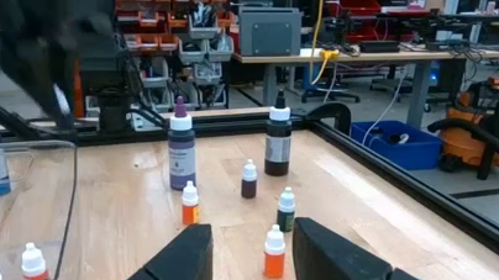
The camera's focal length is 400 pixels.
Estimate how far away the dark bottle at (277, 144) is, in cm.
56.5
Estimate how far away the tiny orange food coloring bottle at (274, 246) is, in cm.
35.5
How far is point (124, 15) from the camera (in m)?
1.979
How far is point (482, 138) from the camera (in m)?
2.262
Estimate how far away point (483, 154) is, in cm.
228.9
